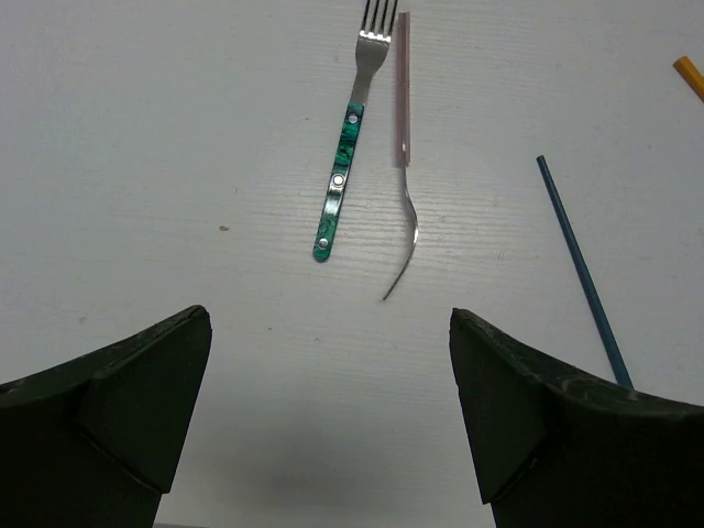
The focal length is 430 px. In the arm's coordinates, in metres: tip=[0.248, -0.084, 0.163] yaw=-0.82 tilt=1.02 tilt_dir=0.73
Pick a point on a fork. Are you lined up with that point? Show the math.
Fork: pixel (377, 28)
Where the gripper would land, going straight down: (332, 322)
Error right in the picture ≈ 0.033 m
Error up in the picture ≈ 0.219 m
Picture right, in the arm's axes = (cos(yaw), sin(yaw)) = (cos(-0.82), sin(-0.82)) = (0.682, -0.731)
Picture up, in the arm's axes = (-sin(yaw), cos(yaw)) = (0.731, 0.682)
Move = error right × picture right + error up × picture up = 0.033 × (0.682, -0.731) + 0.219 × (0.731, 0.682) = (0.183, 0.125) m
Target = tip + move = (0.248, -0.084) + (0.183, 0.125) = (0.431, 0.041) m
Distance to move = √(0.183² + 0.125²) = 0.222 m
Lined up (within 0.02 m)? 0.222 ≥ 0.02, so no
